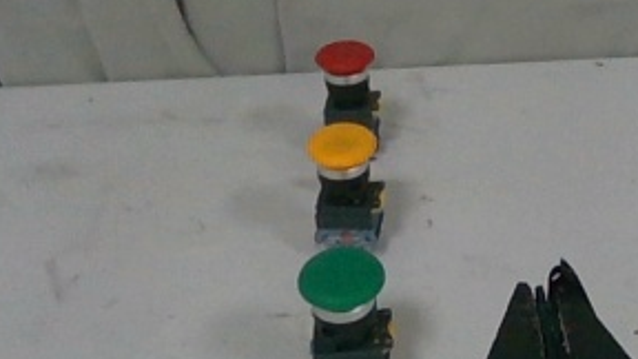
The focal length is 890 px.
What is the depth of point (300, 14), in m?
0.66
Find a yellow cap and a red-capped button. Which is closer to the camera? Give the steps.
Yellow cap: at (340, 147), depth ≈ 47.8 cm
Red-capped button: at (351, 56), depth ≈ 56.6 cm
Compare the depths: 47.8 < 56.6
Answer: yellow cap
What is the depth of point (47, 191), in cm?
57.6
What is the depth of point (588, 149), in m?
0.60
